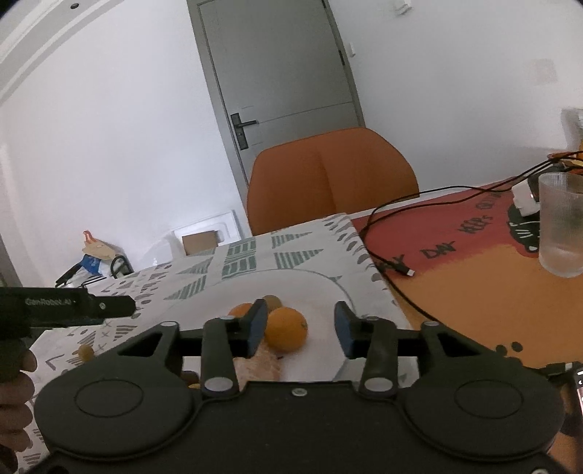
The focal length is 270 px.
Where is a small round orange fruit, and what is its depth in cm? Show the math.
Pixel: (286, 331)
Edge pixels: (282, 352), (291, 308)
Size in pixels = sqrt((291 - 282)^2 + (352 - 308)^2) = 45 px
Real size: about 3.9 cm
Distance from the camera = focal length * real size / size in pixels = 270 * 3.9 / 45 = 23.4 cm
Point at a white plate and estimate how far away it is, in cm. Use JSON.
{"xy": [302, 290], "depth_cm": 27.4}
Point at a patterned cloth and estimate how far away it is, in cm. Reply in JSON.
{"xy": [327, 247], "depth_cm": 41.1}
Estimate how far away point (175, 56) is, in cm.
133.9
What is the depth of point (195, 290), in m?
0.390
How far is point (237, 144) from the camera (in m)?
1.609
